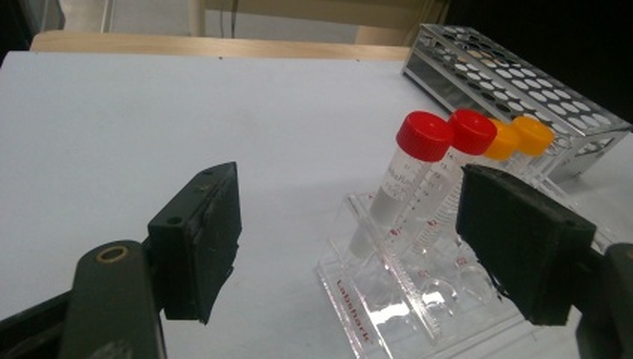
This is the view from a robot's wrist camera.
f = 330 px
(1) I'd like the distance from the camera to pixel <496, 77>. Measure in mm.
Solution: About 351 mm from the camera.
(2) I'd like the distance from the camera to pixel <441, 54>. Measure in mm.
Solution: About 419 mm from the camera.
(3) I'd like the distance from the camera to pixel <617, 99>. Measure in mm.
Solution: About 997 mm from the camera.
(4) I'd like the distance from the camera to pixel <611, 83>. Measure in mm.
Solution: About 1007 mm from the camera.
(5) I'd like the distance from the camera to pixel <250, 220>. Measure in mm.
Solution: About 235 mm from the camera.
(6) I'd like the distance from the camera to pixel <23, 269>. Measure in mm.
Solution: About 177 mm from the camera.
